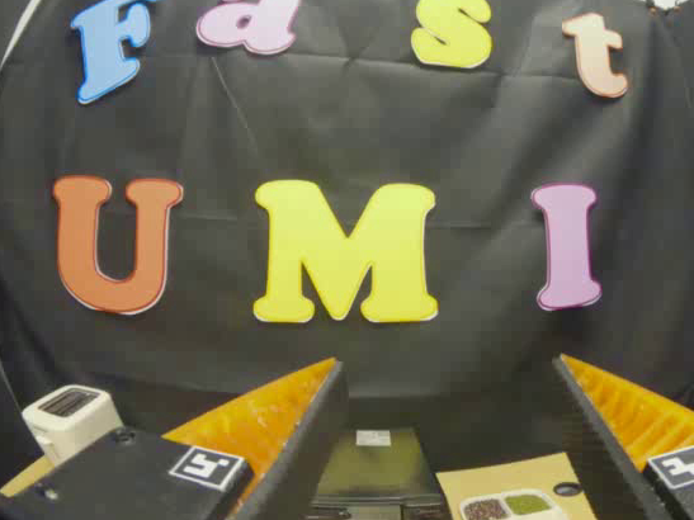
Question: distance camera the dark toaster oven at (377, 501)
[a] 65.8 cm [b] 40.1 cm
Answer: [b]

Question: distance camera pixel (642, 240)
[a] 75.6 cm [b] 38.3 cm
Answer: [a]

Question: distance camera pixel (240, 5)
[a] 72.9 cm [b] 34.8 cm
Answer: [a]

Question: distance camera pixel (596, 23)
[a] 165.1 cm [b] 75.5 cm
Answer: [b]

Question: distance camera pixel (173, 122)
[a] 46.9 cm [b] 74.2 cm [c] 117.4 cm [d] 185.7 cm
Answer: [b]

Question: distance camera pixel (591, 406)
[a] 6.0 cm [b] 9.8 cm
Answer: [b]

